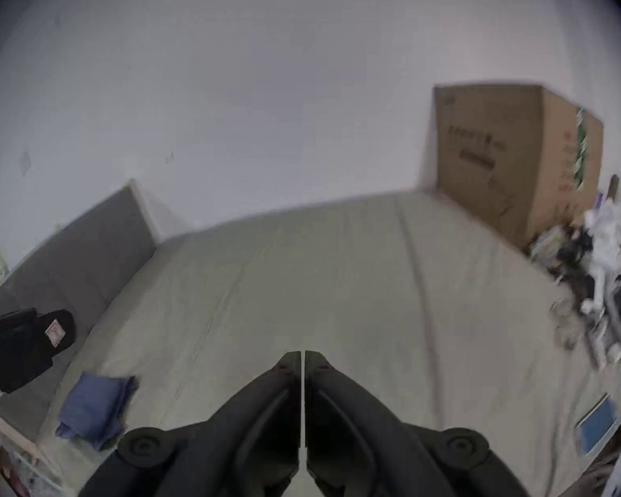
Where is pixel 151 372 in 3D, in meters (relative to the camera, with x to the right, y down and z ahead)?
(-0.366, 0.282, 0.386)

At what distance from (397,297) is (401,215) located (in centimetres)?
42.4

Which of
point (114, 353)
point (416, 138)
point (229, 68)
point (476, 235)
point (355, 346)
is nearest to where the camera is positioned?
point (355, 346)

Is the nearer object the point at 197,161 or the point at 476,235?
the point at 476,235

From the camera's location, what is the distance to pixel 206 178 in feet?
3.115

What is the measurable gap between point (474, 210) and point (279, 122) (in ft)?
2.813

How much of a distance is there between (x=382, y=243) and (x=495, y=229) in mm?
429

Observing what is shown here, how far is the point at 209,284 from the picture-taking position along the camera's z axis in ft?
2.121

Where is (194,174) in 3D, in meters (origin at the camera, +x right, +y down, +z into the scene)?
(-0.537, -0.349, 0.933)

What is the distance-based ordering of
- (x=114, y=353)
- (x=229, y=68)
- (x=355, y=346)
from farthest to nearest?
1. (x=229, y=68)
2. (x=114, y=353)
3. (x=355, y=346)

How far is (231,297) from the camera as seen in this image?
0.576 m

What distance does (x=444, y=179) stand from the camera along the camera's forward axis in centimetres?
91.6

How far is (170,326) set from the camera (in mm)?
511

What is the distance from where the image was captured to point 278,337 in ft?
1.453

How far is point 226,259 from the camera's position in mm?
755

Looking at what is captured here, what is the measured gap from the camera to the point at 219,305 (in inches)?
21.80

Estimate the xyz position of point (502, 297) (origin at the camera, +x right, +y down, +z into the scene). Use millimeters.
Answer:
(448, 106, 397)

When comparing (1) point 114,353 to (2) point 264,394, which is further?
(1) point 114,353

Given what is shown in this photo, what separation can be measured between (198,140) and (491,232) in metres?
1.205

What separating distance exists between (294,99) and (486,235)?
87.4 centimetres

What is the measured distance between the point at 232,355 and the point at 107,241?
2.605 ft

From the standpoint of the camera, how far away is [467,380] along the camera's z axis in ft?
0.917

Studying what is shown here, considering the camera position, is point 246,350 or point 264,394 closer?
point 264,394
